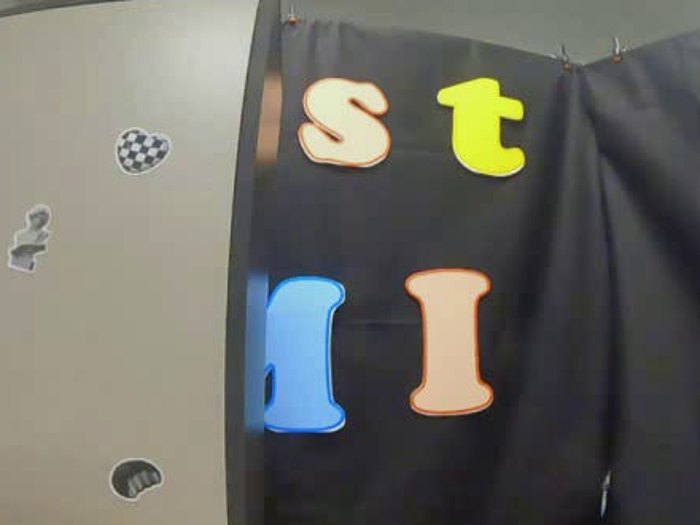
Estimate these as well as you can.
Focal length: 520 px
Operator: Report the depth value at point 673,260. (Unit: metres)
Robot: 0.85m
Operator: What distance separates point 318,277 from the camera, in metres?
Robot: 0.91m
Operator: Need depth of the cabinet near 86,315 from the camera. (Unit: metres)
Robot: 0.35m
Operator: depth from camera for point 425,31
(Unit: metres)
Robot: 1.15m
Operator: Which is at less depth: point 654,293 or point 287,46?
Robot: Point 654,293
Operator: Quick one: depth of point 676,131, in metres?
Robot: 0.86m
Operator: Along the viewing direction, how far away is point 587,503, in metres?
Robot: 0.82m
